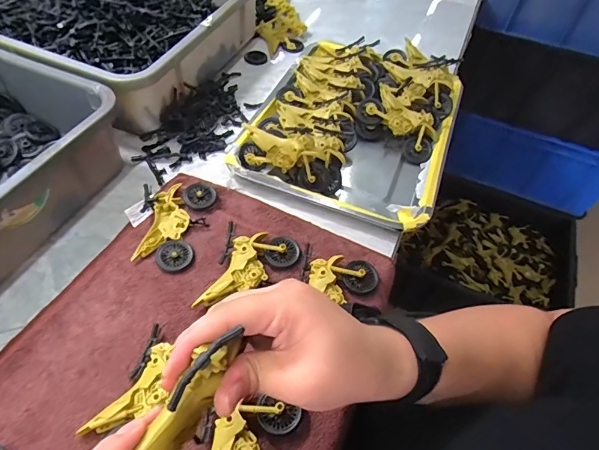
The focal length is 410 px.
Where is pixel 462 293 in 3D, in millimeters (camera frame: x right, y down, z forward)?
(434, 182, 1089)

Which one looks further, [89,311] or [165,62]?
[165,62]

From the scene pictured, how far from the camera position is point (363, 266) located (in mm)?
431

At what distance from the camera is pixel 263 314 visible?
21.4cm

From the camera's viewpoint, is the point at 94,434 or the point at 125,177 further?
the point at 125,177

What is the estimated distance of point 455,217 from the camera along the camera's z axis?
4.161ft

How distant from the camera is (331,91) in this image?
1.883 feet

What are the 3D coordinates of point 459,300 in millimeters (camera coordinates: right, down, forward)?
(424, 200, 1085)

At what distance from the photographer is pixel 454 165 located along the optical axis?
1296 mm

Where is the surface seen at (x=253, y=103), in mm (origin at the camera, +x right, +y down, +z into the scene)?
(-68, -180, 606)

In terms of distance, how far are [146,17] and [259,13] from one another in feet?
0.757

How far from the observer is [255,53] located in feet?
2.270

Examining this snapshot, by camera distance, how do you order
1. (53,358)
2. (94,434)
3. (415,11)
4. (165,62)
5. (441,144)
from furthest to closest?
(415,11) > (441,144) > (165,62) > (53,358) > (94,434)

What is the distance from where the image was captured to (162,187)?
0.489 m

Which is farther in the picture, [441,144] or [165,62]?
[441,144]

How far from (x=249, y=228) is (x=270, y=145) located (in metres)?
0.105

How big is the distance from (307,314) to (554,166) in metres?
1.250

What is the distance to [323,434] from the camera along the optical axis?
33.9 cm

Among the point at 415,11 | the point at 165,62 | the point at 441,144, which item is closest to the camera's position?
the point at 165,62

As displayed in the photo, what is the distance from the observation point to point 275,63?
0.676m

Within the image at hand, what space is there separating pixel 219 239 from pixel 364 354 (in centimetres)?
26.1

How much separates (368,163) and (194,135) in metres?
0.232

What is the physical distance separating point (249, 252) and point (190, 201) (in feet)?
0.359
